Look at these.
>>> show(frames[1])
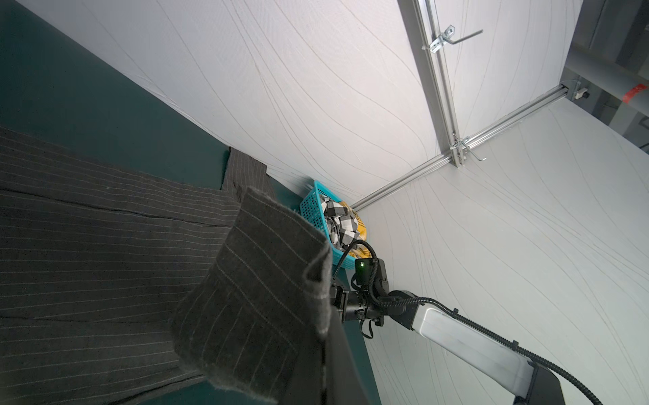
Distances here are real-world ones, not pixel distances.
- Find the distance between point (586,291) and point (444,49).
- 27.1 inches
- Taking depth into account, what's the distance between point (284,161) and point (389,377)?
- 30.0 inches
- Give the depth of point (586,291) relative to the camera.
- 23.0 inches
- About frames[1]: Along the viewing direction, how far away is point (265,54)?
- 19.5 inches
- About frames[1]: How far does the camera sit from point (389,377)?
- 29.9 inches
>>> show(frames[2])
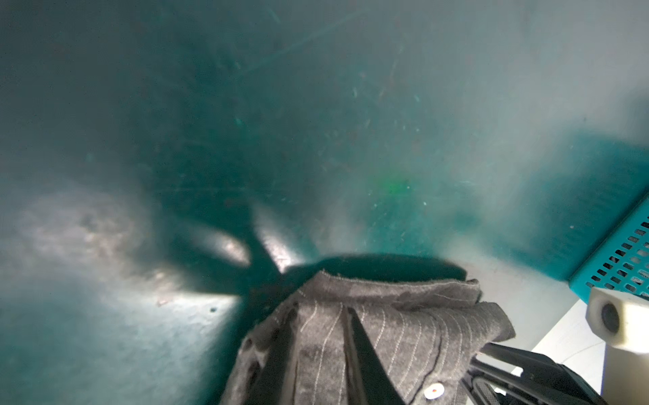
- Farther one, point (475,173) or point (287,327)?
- point (475,173)
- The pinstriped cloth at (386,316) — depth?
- 4.7 inches
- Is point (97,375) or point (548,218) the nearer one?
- point (97,375)
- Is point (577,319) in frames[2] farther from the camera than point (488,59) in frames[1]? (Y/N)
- N
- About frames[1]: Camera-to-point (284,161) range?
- 29.4 inches
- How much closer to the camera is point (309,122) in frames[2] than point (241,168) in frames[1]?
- 22.3 inches
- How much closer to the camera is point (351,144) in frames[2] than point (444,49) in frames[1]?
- 19.1 inches
